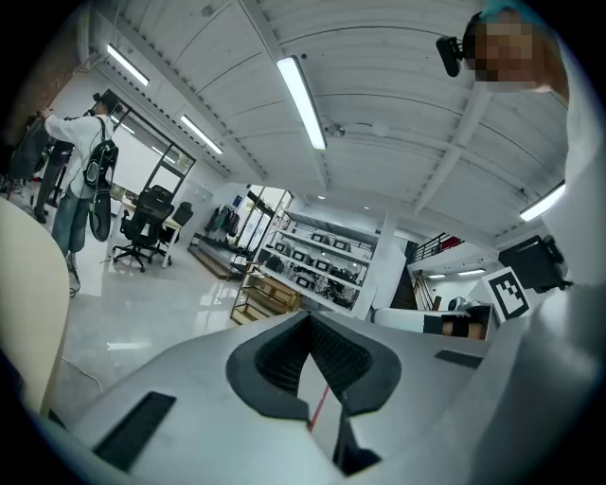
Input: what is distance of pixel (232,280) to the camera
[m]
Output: Looks like 3.035 metres.
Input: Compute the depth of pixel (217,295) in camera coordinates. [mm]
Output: Around 2071 millimetres.
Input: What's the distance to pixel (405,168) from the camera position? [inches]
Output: Somewhere near 71.0 inches.
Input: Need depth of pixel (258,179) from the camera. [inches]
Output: I'd say 156.8 inches.
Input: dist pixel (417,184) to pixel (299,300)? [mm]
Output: I get 2840 millimetres.
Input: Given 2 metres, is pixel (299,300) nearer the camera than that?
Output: No
